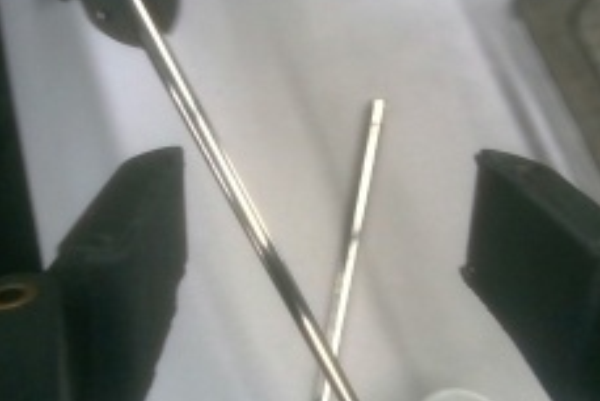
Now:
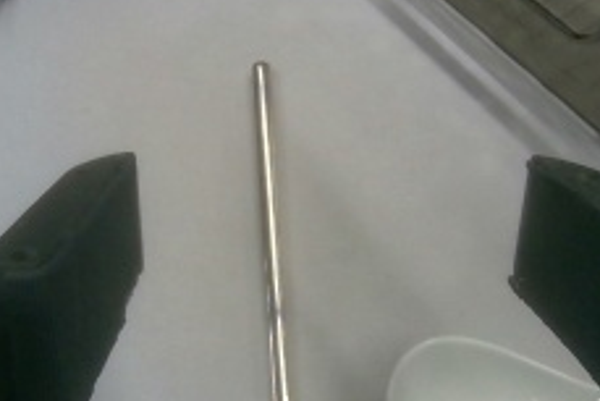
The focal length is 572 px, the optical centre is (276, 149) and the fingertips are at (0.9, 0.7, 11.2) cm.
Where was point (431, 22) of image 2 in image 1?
[535, 103]
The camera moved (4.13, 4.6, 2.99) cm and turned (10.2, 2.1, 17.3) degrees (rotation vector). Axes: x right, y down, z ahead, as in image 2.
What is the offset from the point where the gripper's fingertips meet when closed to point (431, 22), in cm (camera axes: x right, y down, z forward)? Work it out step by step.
Match in image 1: (535, 103)
Lens distortion: small
Corrected for the turn = (535, 103) rotated by (-10.2, -2.1, -17.3) degrees = (498, 133)
Disparity in y = 133 - 22 = 111 px
Pixels from centre = 133 - 149 = -16 px
Depth = (focal length × move down - pixels from centre × move ahead) / disparity = (572 × 4.6 - (-16) × 2.99) / 111 = (2631.2 - (-47.84)) / 111 = 2679.04 / 111 = 24.1 cm
Right of the camera = (x - centre x) × depth / focal length = (431 - 276) × 24.1 / 572 = 6.5 cm
Down from the camera = (y - centre y) × depth / focal length = (22 - 149) × 24.1 / 572 = -5.4 cm
Offset = (right, down, depth) - fingertips = (6.5, -5.4, 24.1) - (0.9, 0.7, 11.2) = (5.6, -6.1, 12.9) cm
Between the fingers? no
